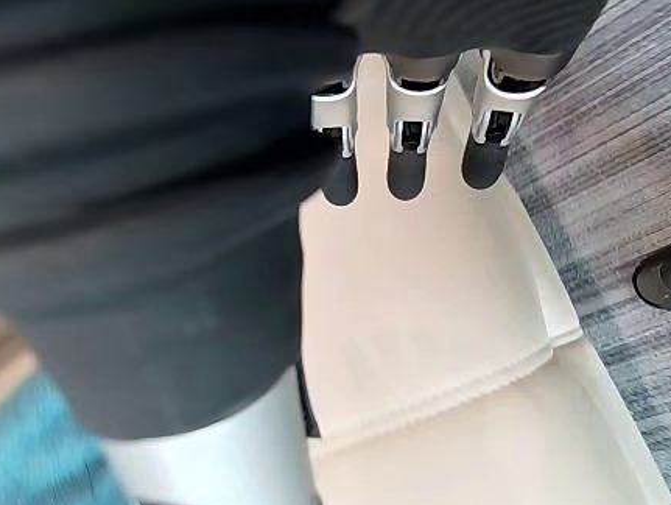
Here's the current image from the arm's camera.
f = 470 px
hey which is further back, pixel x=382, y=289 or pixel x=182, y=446 pixel x=382, y=289
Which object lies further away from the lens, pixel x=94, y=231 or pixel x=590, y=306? pixel x=590, y=306
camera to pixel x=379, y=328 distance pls about 27.5 cm
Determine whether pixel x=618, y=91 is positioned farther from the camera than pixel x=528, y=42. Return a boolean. true
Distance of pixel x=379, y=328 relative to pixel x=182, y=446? about 21.6 cm
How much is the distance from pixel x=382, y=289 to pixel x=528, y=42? about 19.8 cm
